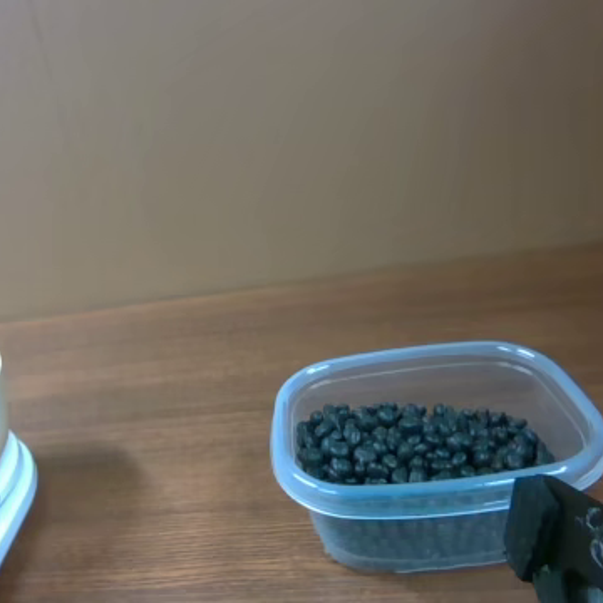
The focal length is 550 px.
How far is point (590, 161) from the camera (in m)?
0.57
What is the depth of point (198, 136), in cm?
56.7
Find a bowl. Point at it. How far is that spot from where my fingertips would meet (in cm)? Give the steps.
Where the fingertips would meet: pixel (259, 499), depth: about 9.5 cm
Bowl: pixel (424, 526), depth: about 25.3 cm
Forward = object depth - fingertip depth = 25.3 - 9.5 = 15.8 cm
Right of the fingertips: about 7.7 cm
Down from the fingertips: about 7.1 cm
Distance = sqrt(forward^2 + right^2 + down^2) = sqrt(15.8^2 + 7.7^2 + 7.1^2) = 19.0 cm
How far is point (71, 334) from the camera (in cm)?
60.3
